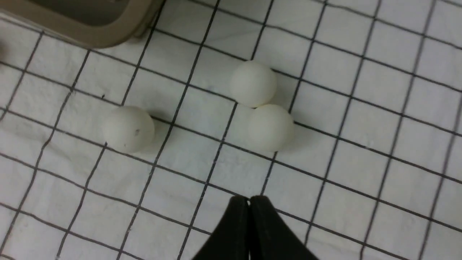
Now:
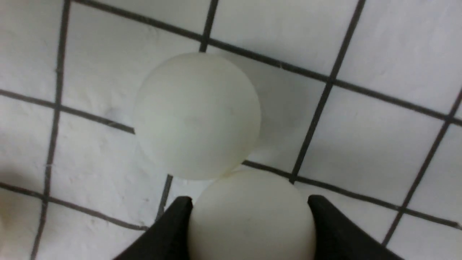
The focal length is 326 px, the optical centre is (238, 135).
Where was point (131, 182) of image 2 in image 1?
[213, 118]
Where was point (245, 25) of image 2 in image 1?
[266, 56]
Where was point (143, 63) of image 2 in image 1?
[225, 68]
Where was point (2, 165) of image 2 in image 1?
[157, 108]
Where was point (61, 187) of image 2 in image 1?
[180, 119]
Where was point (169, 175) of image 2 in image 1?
[230, 116]
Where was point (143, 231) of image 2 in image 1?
[215, 142]
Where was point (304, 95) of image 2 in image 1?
[289, 84]
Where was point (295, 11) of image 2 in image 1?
[285, 53]
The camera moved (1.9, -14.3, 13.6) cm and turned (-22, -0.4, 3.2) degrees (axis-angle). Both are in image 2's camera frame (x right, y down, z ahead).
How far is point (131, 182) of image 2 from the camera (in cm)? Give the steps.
Same point in image 1: (213, 118)
Lens distortion: small
Without the rotation = (213, 118) rotated by (22, 0.4, -3.2) degrees = (208, -15)
Shift in y = -15 - 182 = -197 px
Pixels from centre = -15 - 135 = -150 px
Depth = (focal length × move down - pixels from centre × move ahead) / shift = (326 × (-14.3) - (-150) × 13.6) / (-197) = (-4661.8 - (-2040)) / (-197) = -2621.8 / (-197) = 13.3 cm
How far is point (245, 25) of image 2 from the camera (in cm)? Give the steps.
Same point in image 1: (266, 56)
Lens distortion: small
Without the rotation = (266, 56) rotated by (22, 0.4, -3.2) degrees = (265, -101)
Shift in y = -101 - 25 = -126 px
Pixels from centre = -101 - 135 = -236 px
Depth = (focal length × move down - pixels from centre × move ahead) / shift = (326 × (-14.3) - (-236) × 13.6) / (-126) = (-4661.8 - (-3209.6)) / (-126) = -1452.2 / (-126) = 11.5 cm
